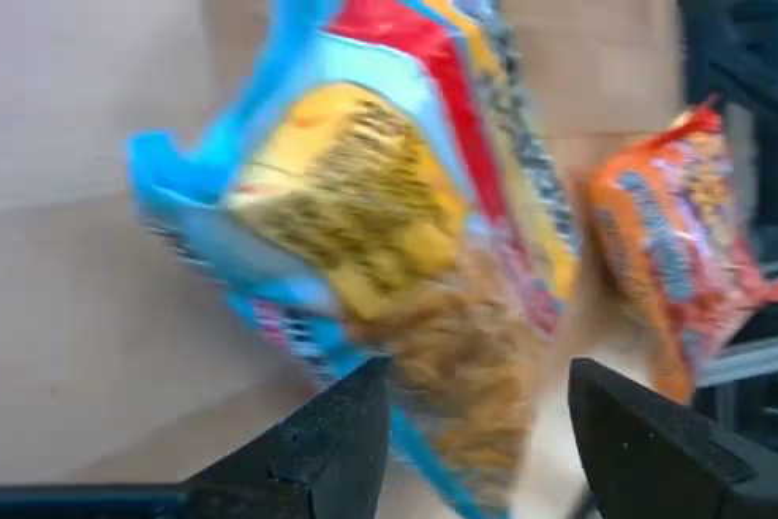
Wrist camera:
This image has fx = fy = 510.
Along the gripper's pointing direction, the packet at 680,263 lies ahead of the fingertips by 5.8 inches.
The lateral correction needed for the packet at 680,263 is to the right.
